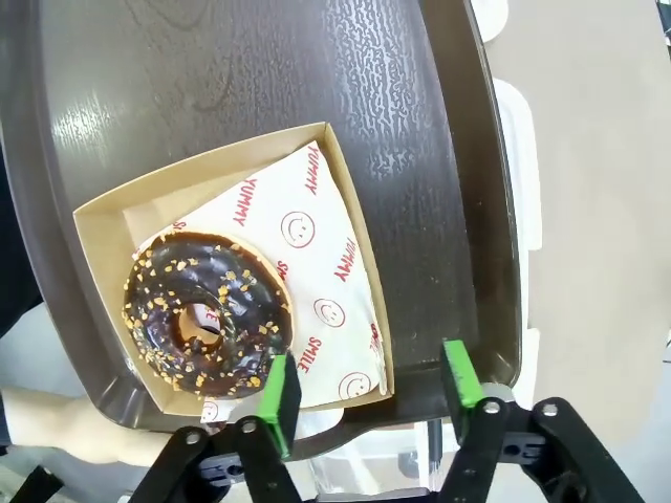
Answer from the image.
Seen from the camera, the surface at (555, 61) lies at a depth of 32 centimetres.
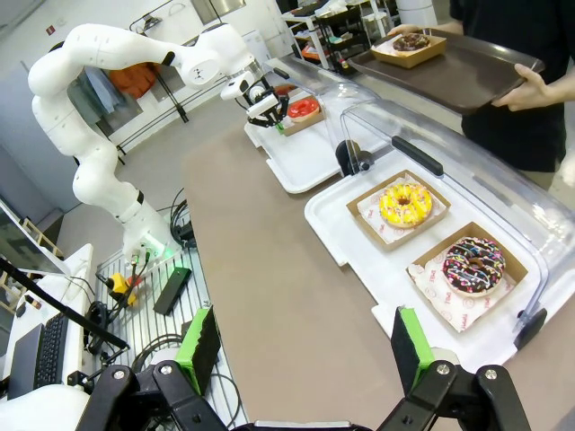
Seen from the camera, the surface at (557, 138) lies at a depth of 48 centimetres.
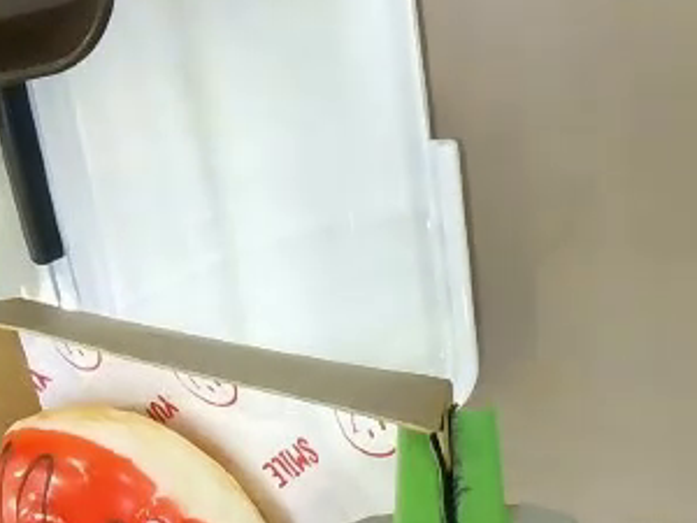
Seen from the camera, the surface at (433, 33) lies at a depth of 45 centimetres.
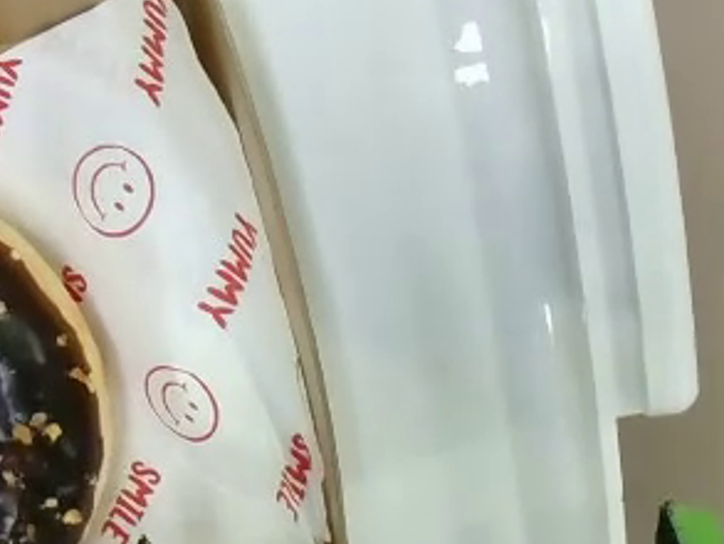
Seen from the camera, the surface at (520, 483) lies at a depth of 18 centimetres.
